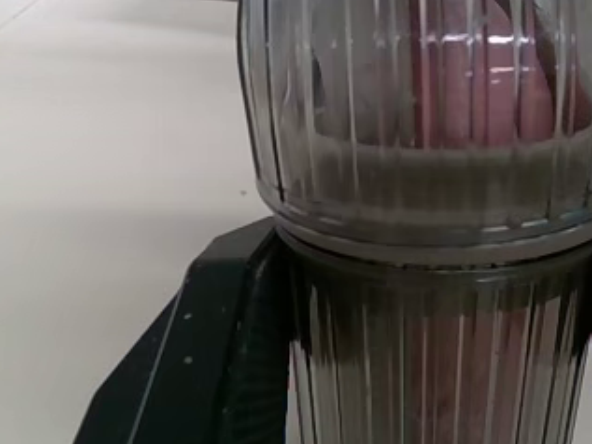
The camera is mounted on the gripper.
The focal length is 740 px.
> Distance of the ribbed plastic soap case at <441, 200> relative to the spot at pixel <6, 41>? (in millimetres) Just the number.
316
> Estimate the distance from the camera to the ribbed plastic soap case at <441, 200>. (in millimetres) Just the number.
74
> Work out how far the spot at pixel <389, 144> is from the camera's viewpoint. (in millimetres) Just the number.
73
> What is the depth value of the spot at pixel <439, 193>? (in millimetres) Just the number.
73
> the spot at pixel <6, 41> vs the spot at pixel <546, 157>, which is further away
spot at pixel <6, 41>
